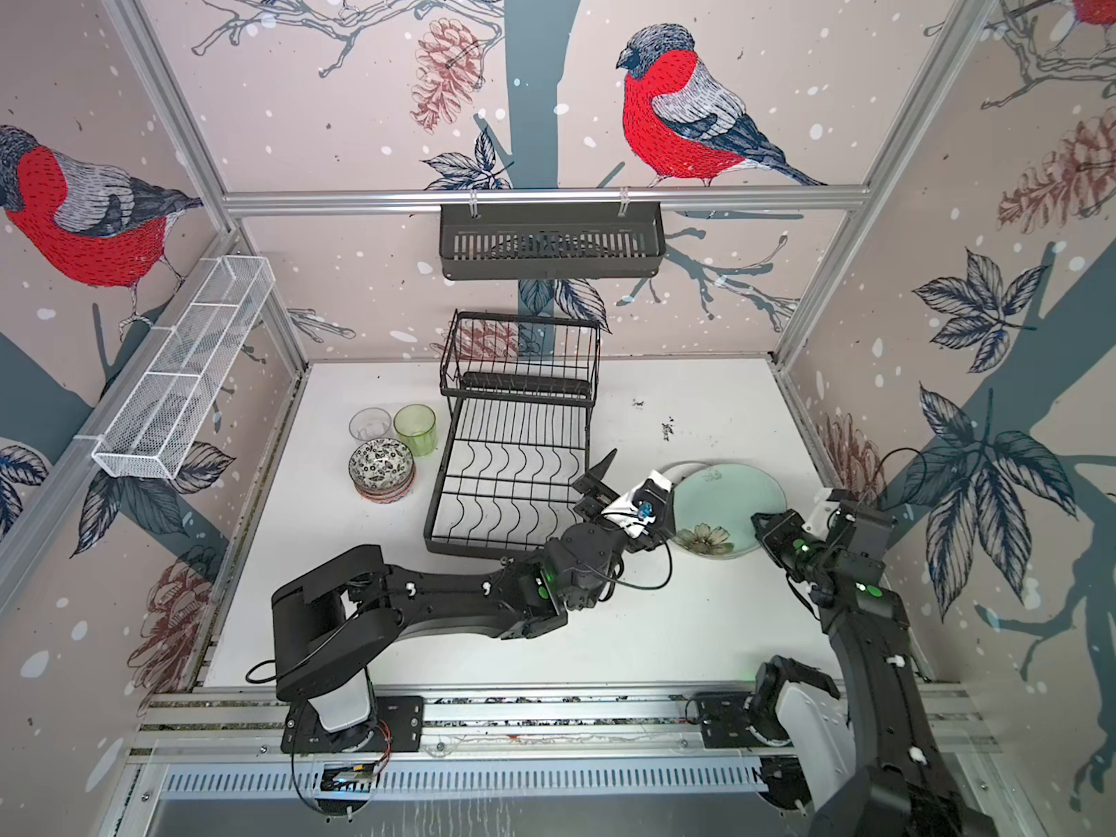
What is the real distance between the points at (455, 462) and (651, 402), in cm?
46.4
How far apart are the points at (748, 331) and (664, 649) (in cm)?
75.8
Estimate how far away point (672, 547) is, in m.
0.898
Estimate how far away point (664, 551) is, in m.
0.909
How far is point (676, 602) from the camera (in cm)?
86.7
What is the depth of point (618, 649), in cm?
85.2
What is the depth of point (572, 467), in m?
1.012
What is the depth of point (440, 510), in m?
0.966
